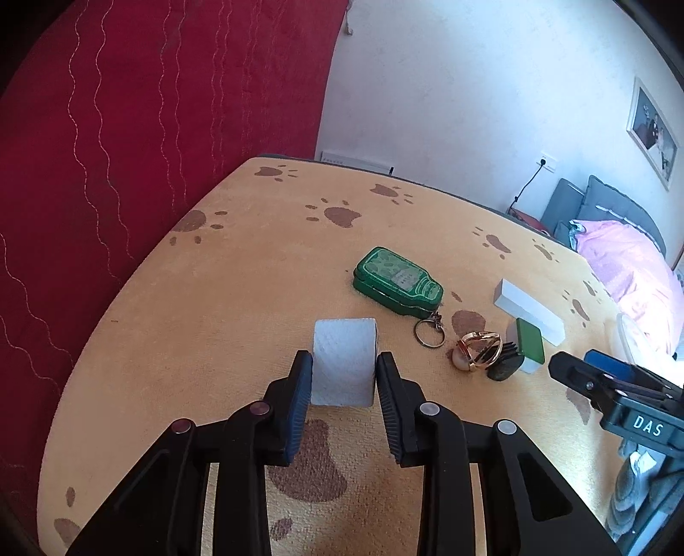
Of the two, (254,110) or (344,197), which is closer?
(344,197)

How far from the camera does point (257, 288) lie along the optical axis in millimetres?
181

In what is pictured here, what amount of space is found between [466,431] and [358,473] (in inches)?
2.66

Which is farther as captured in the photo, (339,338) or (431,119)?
(431,119)

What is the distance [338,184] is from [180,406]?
1.052 ft

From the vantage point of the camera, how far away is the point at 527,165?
120.4cm

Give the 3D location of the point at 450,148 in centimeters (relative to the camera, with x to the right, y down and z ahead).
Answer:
(61.2, -80.8, 124.9)

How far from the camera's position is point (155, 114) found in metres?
0.145

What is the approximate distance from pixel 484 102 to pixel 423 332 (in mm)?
1557

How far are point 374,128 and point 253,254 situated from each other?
136.4cm

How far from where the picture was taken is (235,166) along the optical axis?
351mm

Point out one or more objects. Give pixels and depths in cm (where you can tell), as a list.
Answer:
- small pale-grey wooden cube (345, 361): 11.6 cm
- pearl (474, 351): 15.4 cm
- keyring (396, 282)

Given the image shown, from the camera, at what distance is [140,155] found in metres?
0.147

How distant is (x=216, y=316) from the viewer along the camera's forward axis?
15.7 cm

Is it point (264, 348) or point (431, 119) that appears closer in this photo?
point (264, 348)

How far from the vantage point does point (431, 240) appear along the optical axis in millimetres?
277

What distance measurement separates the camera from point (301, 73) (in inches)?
22.23

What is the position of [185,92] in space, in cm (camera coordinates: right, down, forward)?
(-15.6, -19.7, 17.0)
